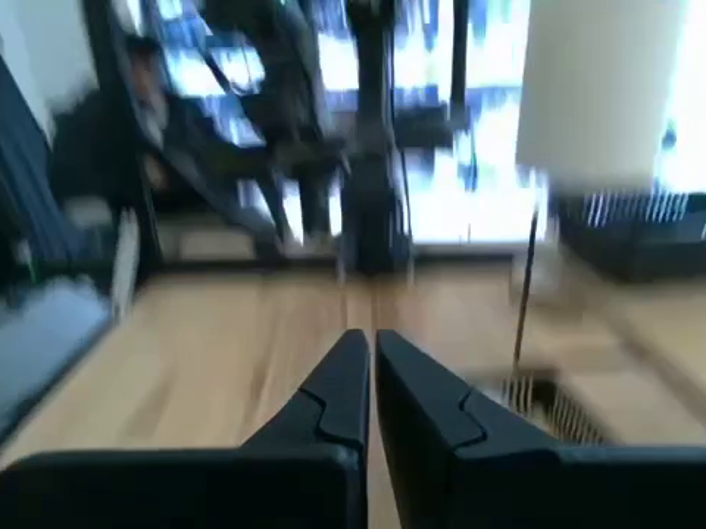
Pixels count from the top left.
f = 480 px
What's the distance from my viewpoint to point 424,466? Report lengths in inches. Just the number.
2.8

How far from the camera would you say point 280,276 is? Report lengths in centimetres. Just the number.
75.8

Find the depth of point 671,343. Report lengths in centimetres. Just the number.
29.9

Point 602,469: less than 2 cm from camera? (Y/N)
N

